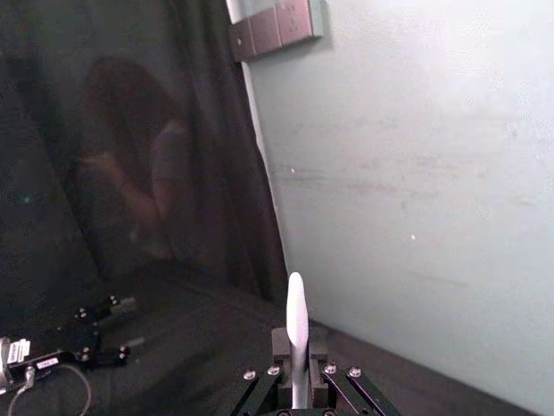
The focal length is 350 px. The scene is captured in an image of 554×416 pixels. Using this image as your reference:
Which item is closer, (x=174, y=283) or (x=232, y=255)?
(x=174, y=283)

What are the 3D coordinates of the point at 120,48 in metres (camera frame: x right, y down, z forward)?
(-0.362, -0.370, 0.804)

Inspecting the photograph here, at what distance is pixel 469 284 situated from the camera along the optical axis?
699 mm

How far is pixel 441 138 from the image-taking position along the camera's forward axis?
64.6cm

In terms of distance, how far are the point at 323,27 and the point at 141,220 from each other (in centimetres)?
64.4

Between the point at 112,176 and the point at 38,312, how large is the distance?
14.20 inches

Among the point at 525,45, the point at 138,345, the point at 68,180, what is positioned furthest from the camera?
the point at 68,180

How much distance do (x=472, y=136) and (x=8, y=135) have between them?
90.8 centimetres

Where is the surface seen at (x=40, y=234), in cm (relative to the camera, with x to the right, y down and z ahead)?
(-54.3, 6.0, 79.5)

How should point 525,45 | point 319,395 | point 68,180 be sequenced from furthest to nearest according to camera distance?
point 68,180
point 525,45
point 319,395

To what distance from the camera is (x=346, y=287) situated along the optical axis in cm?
94.1

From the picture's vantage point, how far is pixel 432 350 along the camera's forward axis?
2.670ft

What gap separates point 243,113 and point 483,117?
57.0 cm

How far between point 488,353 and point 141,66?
99.9 cm

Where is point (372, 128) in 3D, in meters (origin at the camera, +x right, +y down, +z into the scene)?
(0.199, -0.167, 0.734)

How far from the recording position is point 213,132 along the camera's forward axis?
93.9 centimetres

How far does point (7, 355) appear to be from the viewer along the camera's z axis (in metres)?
0.418

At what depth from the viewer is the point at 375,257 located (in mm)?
842

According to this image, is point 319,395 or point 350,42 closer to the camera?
point 319,395

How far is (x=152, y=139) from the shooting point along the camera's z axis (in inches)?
34.87

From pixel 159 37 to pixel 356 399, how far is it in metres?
0.919

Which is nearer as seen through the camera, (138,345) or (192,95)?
(138,345)

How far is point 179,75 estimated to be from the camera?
0.880 m
